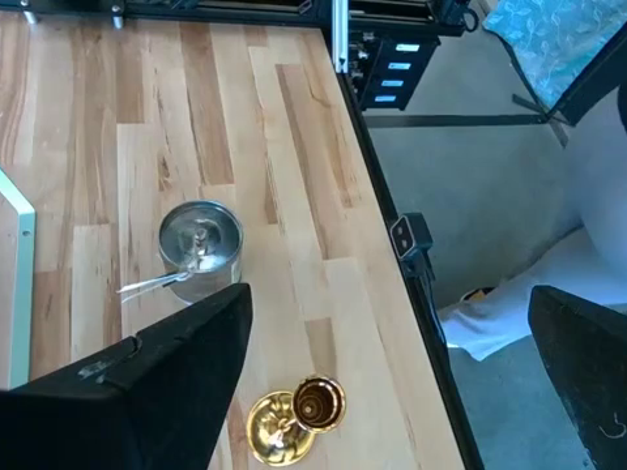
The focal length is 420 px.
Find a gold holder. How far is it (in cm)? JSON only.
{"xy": [289, 436], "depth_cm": 41.0}
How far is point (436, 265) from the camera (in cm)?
162.0
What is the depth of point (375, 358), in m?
0.477
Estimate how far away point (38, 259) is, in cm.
43.2
